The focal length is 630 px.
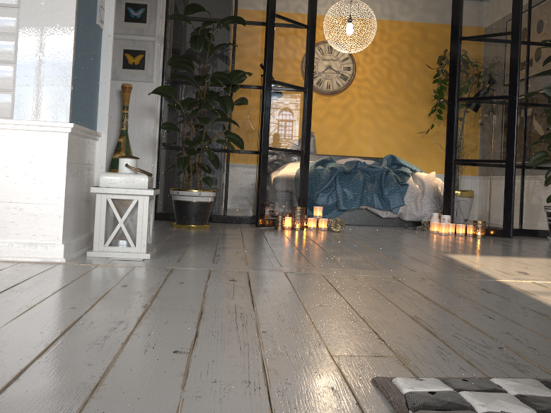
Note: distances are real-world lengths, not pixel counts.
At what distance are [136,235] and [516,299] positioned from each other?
1.67 metres

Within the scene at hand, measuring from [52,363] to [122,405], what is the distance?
0.99 ft

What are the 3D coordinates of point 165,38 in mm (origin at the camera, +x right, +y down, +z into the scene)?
(-961, -1472, 5425)

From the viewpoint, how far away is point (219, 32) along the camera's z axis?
5.47 meters

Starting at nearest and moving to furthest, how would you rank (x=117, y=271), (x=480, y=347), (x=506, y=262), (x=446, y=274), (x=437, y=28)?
(x=480, y=347) < (x=117, y=271) < (x=446, y=274) < (x=506, y=262) < (x=437, y=28)

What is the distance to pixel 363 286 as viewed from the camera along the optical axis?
246 centimetres

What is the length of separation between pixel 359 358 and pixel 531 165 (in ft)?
14.2

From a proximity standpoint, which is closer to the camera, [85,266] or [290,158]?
[85,266]

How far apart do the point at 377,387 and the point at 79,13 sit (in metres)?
2.22

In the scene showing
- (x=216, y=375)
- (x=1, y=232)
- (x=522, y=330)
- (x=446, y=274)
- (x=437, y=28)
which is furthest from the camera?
(x=437, y=28)

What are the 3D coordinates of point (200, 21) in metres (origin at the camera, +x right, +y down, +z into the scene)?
(-0.66, -1.63, 5.45)

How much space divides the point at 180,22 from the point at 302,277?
3.55m

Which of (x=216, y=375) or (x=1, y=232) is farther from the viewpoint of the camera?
(x=1, y=232)

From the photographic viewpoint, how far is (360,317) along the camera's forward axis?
1895 mm

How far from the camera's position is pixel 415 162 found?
328 inches

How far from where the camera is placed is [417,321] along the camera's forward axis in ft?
6.10

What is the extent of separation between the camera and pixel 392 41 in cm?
825

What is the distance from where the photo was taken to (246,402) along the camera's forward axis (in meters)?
1.13

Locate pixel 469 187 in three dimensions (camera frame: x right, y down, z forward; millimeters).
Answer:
(1722, -167, 5528)

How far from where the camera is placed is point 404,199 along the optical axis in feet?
19.7

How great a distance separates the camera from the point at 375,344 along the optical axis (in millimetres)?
1577

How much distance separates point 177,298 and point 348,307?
0.55 m

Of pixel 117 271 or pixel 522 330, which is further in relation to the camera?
pixel 117 271
